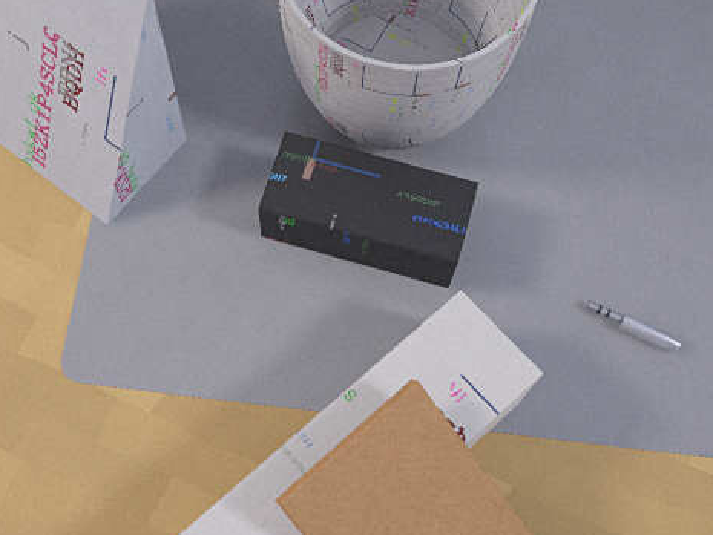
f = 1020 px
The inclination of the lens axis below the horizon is 69 deg.
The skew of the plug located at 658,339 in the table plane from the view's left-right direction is 27 deg.
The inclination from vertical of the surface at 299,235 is 0 deg.
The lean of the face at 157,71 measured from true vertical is 0 deg.
